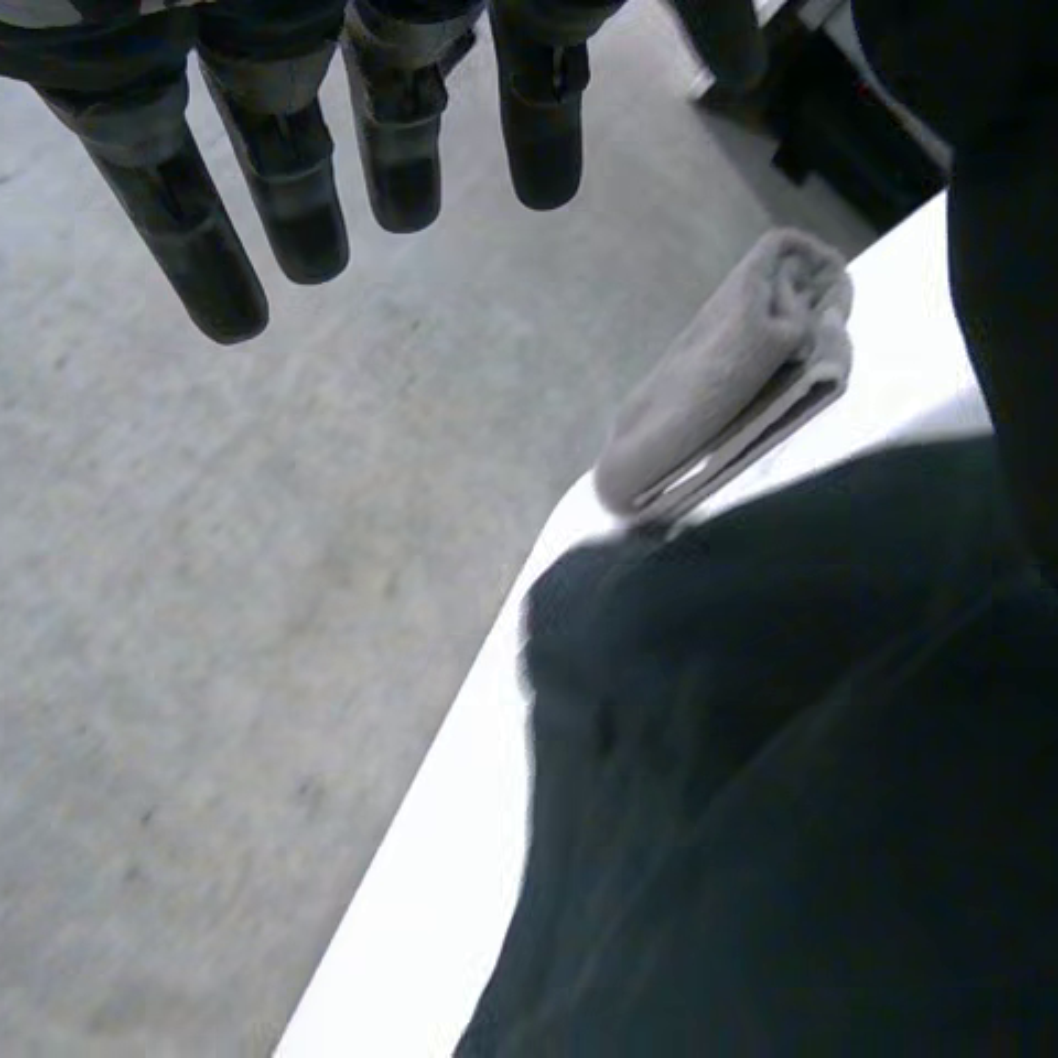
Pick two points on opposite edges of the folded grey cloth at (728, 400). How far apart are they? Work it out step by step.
True size ≈ 23.9 cm
Edges: (628, 521), (842, 264)
Size in the image = √((842 − 628)² + (521 − 264)²) = 334 px
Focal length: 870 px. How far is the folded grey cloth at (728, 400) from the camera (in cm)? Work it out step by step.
Depth = focal length × true size ÷ size in the image = 870 × 23.9 ÷ 334 = 62.3 cm
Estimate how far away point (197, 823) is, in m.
0.64
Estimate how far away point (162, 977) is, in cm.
59.0
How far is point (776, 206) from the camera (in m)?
1.64
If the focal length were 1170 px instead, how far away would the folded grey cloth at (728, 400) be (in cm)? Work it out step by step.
Depth = focal length × true size ÷ size in the image = 1170 × 23.9 ÷ 334 = 83.7 cm
